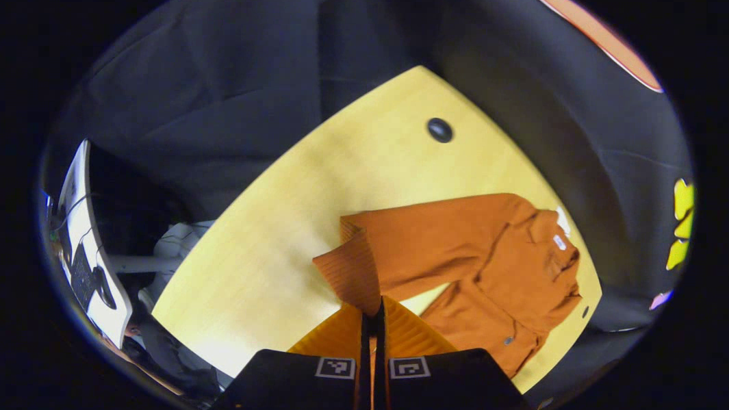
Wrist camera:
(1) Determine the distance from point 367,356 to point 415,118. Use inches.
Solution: 14.8 in
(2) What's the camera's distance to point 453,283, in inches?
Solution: 11.5 in
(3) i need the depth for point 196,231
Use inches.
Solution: 34.3 in
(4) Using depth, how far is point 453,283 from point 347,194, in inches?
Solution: 8.6 in
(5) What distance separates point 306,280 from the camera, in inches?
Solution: 10.3 in
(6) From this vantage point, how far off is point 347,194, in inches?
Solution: 11.6 in
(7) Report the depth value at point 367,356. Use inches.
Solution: 2.8 in
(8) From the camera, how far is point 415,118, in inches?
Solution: 13.6 in
